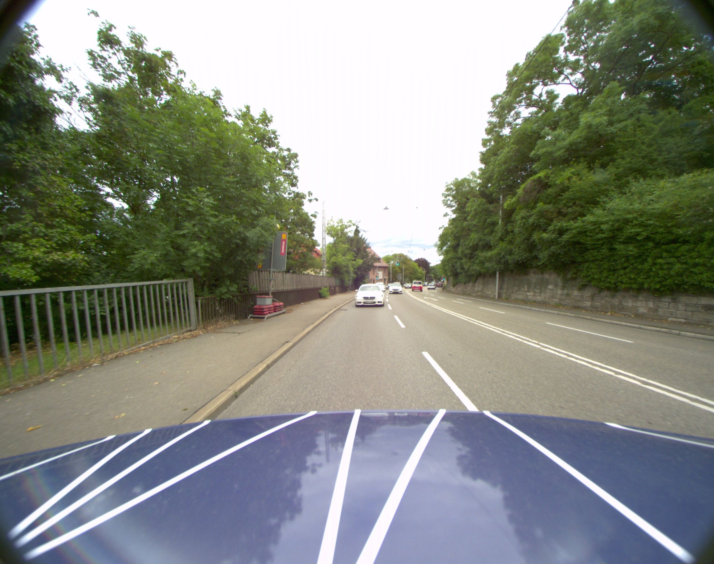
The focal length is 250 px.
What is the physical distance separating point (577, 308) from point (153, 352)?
18297 mm

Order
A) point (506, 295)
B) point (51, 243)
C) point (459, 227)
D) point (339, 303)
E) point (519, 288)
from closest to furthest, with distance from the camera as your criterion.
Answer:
point (51, 243), point (339, 303), point (519, 288), point (506, 295), point (459, 227)

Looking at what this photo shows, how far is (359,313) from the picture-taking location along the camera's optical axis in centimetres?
1368

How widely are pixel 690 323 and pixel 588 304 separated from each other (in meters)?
4.22

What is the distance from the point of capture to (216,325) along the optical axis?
745 centimetres

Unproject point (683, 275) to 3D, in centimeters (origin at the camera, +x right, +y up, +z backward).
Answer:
(1131, 31, -874)

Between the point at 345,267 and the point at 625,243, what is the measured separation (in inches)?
1003

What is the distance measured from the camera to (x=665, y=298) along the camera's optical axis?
963cm

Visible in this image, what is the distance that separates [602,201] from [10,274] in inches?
757

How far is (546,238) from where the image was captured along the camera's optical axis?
13.7 m

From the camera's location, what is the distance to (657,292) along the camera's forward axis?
9.84 metres

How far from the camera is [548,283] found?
16302 mm

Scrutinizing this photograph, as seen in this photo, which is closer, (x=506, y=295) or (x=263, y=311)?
(x=263, y=311)

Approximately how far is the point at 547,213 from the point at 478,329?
10.4 meters

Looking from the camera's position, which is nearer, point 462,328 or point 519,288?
point 462,328

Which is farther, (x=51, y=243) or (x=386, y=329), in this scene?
(x=386, y=329)

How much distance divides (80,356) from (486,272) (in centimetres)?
2702

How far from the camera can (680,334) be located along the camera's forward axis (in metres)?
8.00

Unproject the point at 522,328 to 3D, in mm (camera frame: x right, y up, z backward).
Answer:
(5937, -1566, -9060)

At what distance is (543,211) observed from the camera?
565 inches

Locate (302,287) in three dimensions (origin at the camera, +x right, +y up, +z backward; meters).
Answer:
(-3.72, -0.20, -16.68)

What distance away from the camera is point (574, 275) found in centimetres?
1385

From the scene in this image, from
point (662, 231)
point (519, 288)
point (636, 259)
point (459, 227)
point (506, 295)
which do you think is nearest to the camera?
point (662, 231)
